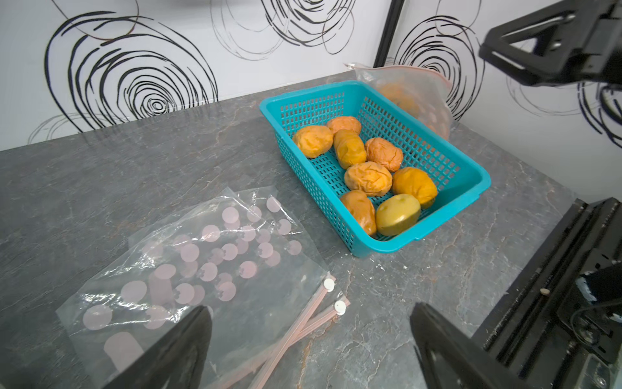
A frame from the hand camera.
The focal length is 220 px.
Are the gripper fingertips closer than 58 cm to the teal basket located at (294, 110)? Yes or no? yes
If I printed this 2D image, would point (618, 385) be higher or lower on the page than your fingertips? lower
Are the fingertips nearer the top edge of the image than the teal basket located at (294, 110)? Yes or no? no
